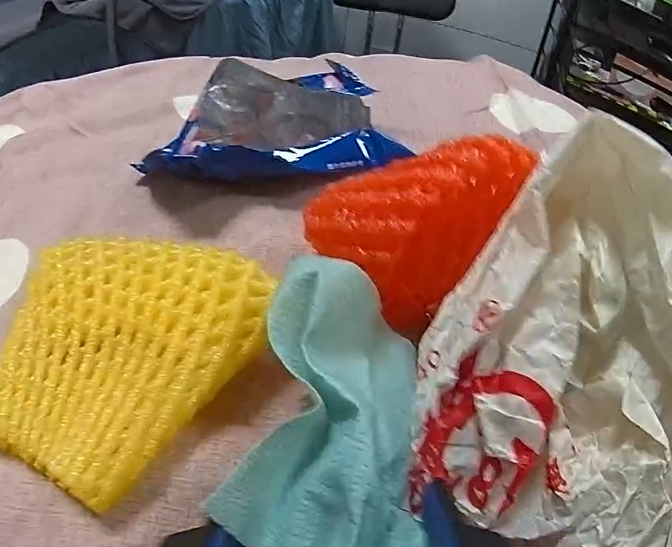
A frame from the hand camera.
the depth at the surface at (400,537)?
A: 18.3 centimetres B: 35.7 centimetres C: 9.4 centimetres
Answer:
C: 9.4 centimetres
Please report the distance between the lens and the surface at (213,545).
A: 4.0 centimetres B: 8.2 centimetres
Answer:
B: 8.2 centimetres
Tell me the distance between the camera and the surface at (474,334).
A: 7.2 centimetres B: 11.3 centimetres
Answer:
B: 11.3 centimetres
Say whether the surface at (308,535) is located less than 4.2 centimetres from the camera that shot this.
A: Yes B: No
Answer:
B: No
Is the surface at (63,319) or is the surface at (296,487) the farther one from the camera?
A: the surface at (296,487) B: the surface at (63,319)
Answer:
B: the surface at (63,319)
